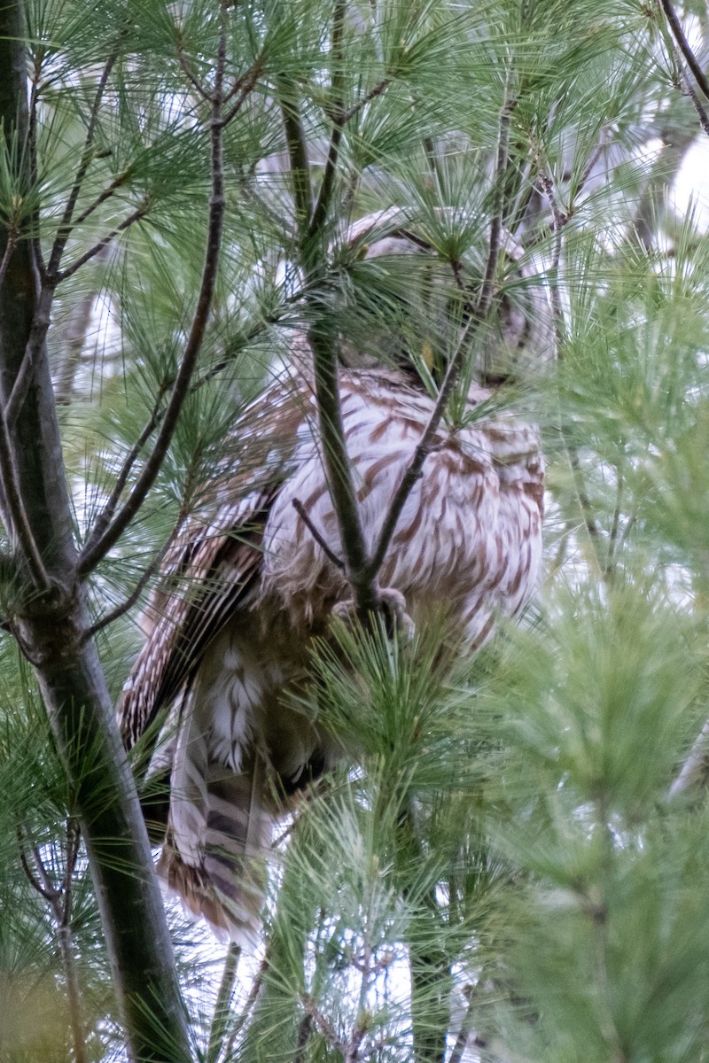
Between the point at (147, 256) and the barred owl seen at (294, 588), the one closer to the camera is the point at (147, 256).
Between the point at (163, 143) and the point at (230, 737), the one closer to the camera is the point at (163, 143).
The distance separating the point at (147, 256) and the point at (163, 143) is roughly 112 millimetres.
